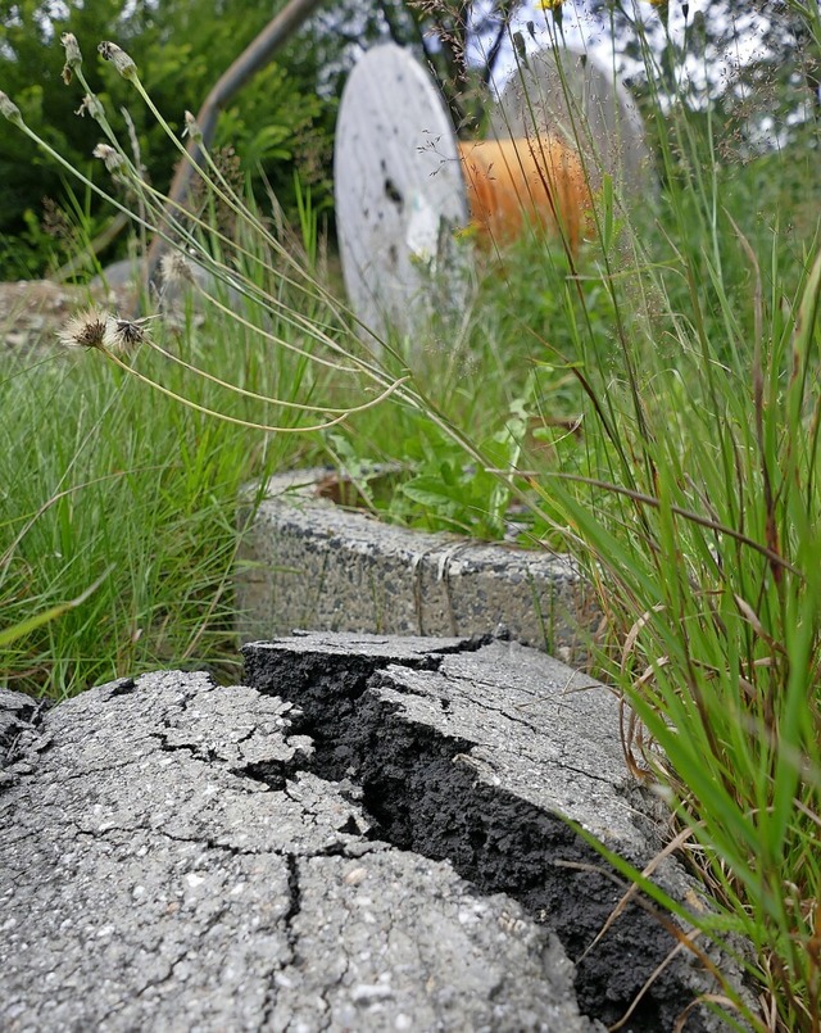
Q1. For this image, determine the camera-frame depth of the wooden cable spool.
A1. 476 cm

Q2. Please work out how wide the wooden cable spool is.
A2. 84 cm

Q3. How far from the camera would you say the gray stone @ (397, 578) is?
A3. 236 cm

